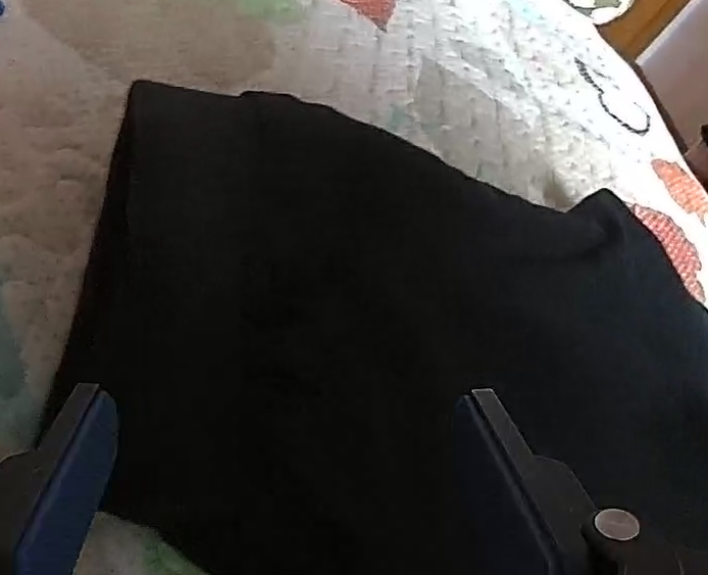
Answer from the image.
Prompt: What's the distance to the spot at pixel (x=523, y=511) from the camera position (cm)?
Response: Roughly 8.4 centimetres from the viewpoint.

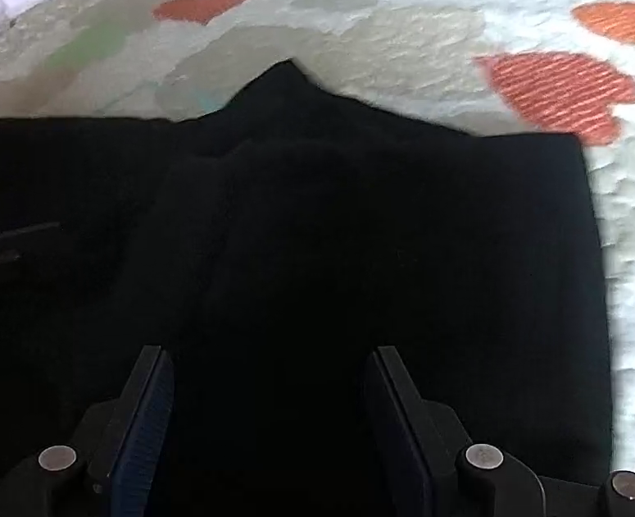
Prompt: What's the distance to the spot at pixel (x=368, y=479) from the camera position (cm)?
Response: Roughly 12.1 centimetres from the viewpoint.

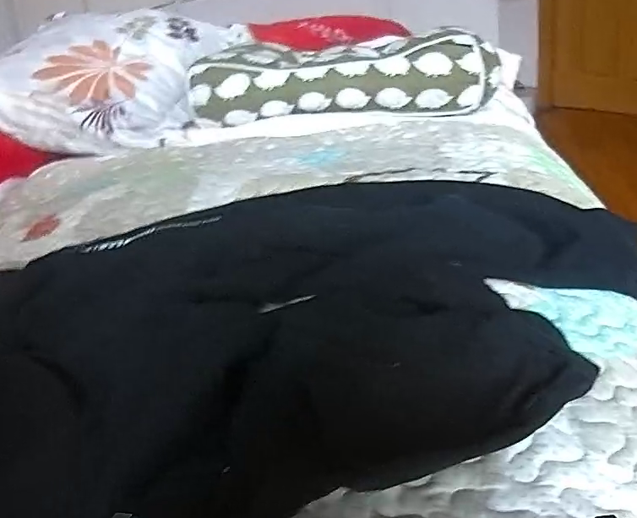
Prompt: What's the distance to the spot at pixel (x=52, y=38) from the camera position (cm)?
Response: Roughly 77.5 centimetres from the viewpoint.

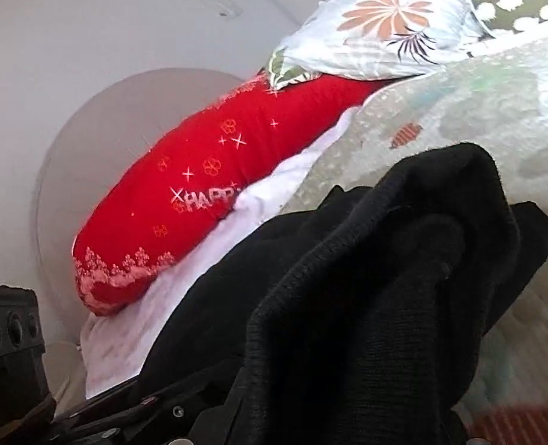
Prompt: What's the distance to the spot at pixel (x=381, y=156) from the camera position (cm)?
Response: Roughly 43.9 centimetres from the viewpoint.

